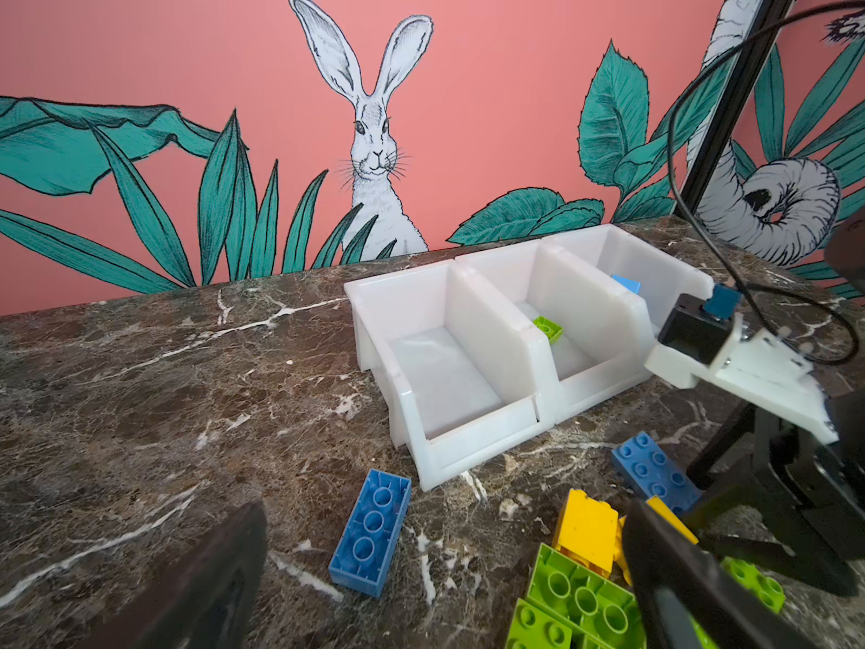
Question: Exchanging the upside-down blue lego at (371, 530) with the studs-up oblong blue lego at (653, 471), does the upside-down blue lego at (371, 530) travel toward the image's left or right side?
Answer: Right

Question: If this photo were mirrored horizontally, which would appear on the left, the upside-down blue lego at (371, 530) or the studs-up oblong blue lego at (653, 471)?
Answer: The studs-up oblong blue lego

